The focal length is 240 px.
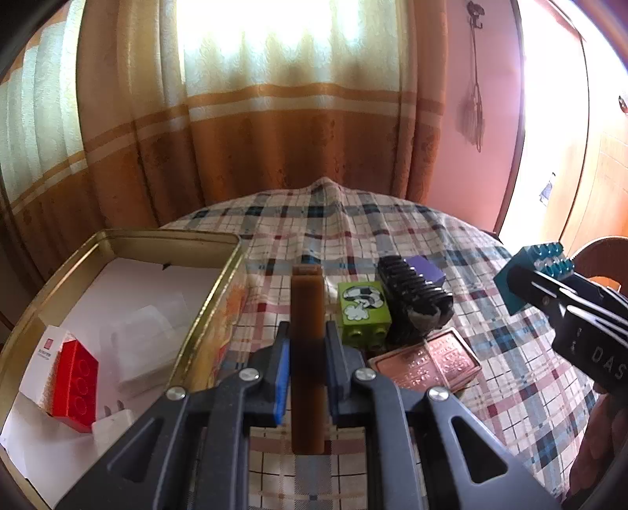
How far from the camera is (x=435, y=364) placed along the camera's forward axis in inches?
4.94

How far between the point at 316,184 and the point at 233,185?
328mm

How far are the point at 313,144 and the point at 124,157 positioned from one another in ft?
1.62

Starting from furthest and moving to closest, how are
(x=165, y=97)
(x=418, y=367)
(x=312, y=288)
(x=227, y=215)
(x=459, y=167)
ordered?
(x=459, y=167) > (x=165, y=97) > (x=227, y=215) > (x=418, y=367) > (x=312, y=288)

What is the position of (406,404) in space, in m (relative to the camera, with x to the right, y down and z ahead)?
(0.033, 0.045, 0.065)

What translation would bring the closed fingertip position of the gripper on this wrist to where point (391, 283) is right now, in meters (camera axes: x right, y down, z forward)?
(0.059, -0.024, 0.029)

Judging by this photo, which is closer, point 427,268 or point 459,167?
point 427,268

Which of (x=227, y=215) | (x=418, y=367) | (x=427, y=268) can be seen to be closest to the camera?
(x=418, y=367)

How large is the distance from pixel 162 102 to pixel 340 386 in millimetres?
679

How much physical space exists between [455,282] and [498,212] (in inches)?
35.54

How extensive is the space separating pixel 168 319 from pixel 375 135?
573 millimetres

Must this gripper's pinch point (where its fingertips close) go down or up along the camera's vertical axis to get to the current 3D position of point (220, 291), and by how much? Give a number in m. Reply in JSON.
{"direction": "up", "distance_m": 0.020}

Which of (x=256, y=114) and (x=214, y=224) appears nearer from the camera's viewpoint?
(x=214, y=224)

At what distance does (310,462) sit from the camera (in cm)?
9.9

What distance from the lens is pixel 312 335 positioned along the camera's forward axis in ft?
0.34

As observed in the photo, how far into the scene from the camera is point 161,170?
20.64 inches

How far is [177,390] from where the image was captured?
6.6 cm

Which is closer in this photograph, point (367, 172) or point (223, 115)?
point (223, 115)

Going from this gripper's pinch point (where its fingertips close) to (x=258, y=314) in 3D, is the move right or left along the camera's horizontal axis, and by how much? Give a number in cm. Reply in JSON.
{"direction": "left", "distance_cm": 3.8}

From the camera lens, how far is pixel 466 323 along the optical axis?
0.539 feet

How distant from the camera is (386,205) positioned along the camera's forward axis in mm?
309

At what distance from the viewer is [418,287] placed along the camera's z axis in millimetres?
144

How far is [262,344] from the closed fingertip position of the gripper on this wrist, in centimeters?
5.0

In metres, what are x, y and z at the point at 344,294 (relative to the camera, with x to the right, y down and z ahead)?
(0.025, 0.018, 0.158)

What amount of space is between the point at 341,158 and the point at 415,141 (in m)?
0.19

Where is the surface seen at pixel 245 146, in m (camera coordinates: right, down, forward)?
(-0.148, -0.296, 0.516)

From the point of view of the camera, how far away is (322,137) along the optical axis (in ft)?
1.60
